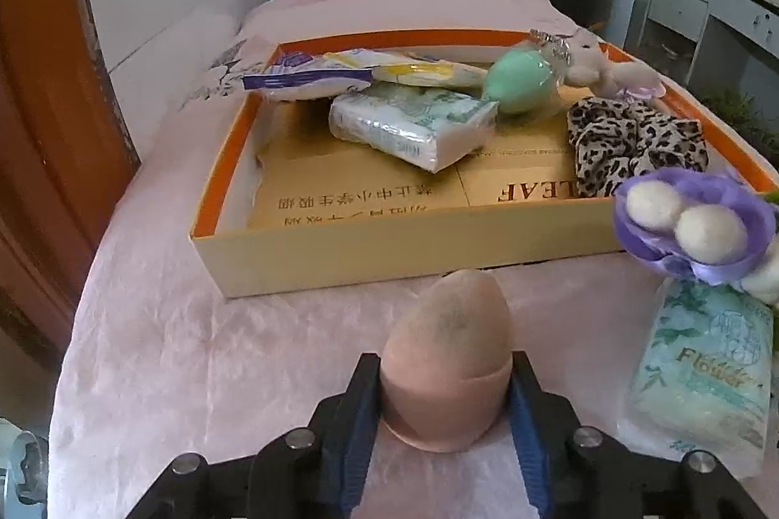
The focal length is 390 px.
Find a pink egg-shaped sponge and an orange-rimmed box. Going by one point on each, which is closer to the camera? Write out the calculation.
Pink egg-shaped sponge: pixel (447, 356), depth ≈ 9.7 cm
Orange-rimmed box: pixel (362, 247), depth ≈ 13.5 cm
Depths: 9.7 < 13.5
Answer: pink egg-shaped sponge
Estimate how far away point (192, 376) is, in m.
0.116
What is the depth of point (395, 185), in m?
0.186
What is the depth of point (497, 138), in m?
0.215
